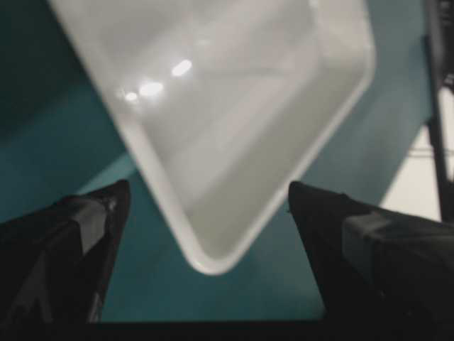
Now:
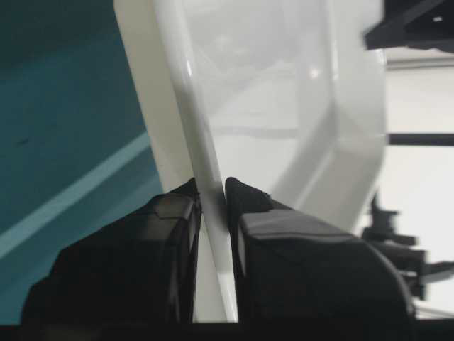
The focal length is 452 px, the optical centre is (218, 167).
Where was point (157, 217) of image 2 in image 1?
on the gripper
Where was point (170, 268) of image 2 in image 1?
on the gripper
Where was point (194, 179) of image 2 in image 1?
moved
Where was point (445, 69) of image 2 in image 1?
out of view
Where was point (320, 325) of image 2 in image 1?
on the gripper
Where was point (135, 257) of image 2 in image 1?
on the gripper
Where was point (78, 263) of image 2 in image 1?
on the gripper
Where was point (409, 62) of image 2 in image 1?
out of view
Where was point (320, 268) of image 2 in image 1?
on the gripper
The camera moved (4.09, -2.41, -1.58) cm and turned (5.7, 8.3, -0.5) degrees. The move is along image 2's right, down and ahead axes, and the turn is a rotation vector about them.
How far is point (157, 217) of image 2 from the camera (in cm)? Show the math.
In image 1: it moves with the camera, so can't triangulate
Depth ≈ 11.5 cm
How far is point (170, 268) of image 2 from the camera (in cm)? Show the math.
In image 1: it moves with the camera, so can't triangulate
Depth ≈ 8.8 cm
